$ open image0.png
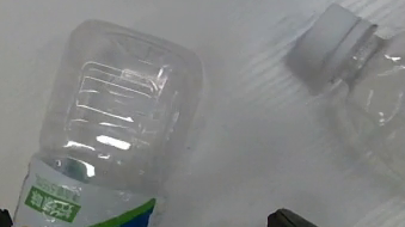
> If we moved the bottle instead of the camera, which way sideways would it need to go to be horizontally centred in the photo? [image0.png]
right
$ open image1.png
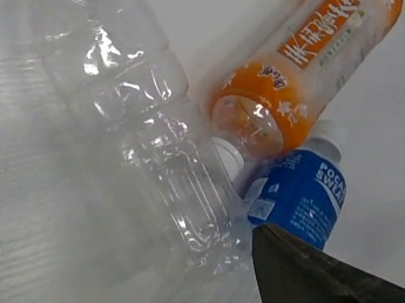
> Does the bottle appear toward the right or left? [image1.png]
right
